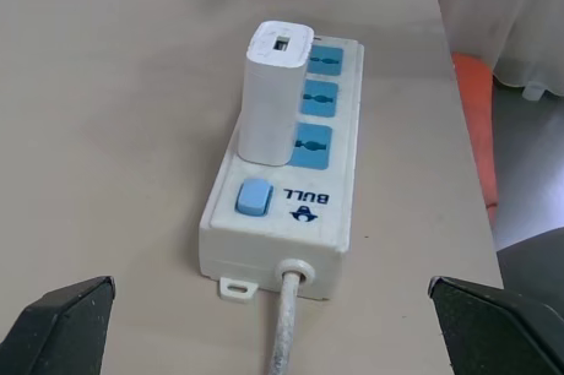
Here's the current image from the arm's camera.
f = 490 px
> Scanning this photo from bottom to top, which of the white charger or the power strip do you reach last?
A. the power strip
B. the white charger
B
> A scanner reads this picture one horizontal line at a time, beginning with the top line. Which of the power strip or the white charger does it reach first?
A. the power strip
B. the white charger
B
